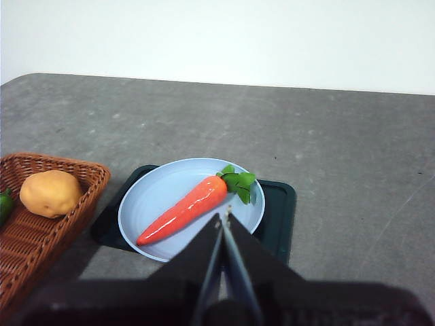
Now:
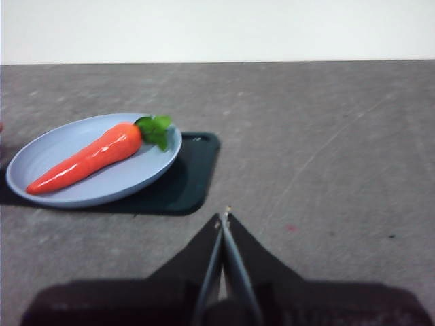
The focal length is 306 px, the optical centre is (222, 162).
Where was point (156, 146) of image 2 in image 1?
[237, 195]
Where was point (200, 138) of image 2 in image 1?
[276, 188]
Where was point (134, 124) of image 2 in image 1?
[221, 178]
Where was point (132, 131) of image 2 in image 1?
[220, 185]
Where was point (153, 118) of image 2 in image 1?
[238, 173]
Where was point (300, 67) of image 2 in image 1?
[371, 100]
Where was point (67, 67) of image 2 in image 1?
[142, 84]
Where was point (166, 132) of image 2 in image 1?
[249, 186]
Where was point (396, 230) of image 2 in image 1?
out of view
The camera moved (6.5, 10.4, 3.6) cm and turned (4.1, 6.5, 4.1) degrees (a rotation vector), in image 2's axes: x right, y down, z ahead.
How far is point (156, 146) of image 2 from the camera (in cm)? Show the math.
In image 1: (237, 195)
Lens distortion: small
Without the rotation = (237, 195) rotated by (-4.1, -6.5, -4.1) degrees = (205, 217)
Shift in y = 217 - 146 = 71 px
Pixels from centre = 217 - 162 = 55 px
Depth = (focal length * move down - pixels from centre * move ahead) / shift = (306 * 10.4 - 55 * 3.6) / 71 = (3182.4 - 198) / 71 = 2984.4 / 71 = 42.0 cm
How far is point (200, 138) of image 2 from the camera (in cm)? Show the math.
In image 1: (276, 188)
Lens distortion: small
Without the rotation = (276, 188) rotated by (-4.1, -6.5, -4.1) degrees = (244, 207)
Shift in y = 207 - 138 = 69 px
Pixels from centre = 207 - 162 = 45 px
Depth = (focal length * move down - pixels from centre * move ahead) / shift = (306 * 10.4 - 45 * 3.6) / 69 = (3182.4 - 162) / 69 = 3020.4 / 69 = 43.8 cm
